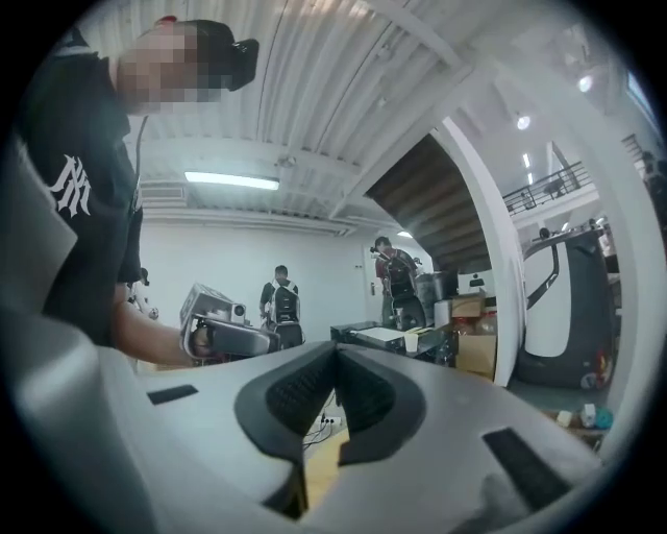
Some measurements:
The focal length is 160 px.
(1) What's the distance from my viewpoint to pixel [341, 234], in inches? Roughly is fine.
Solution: About 137 inches.
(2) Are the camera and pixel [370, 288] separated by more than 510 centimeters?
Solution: No.
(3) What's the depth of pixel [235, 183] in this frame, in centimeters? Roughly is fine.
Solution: About 166 centimeters.
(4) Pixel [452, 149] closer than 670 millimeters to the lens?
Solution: No.
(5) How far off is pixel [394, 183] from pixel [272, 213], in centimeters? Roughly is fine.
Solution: About 226 centimeters.
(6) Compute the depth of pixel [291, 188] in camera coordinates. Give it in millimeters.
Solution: About 2270 millimeters.
